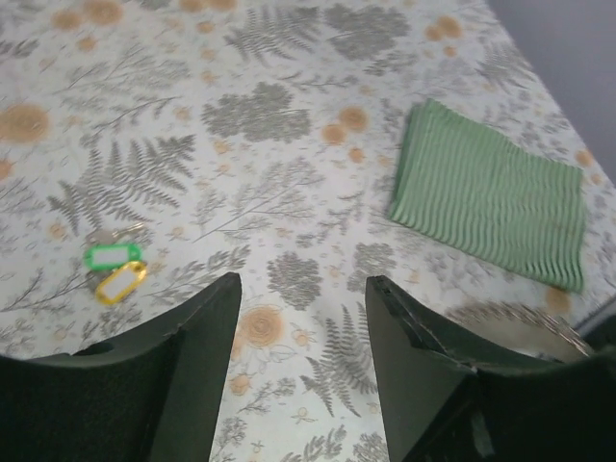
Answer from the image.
In the real scene, the point at (316,269) and the point at (237,47) are separated by 301 millimeters, point to point.
The distance between the lens and the point at (359,430) is 365 millimeters.
The depth gap between the point at (430,351) and the farther point at (316,269) is 332 millimeters.
The point at (279,192) is farther from the camera than the point at (150,246) by 58 millimeters.
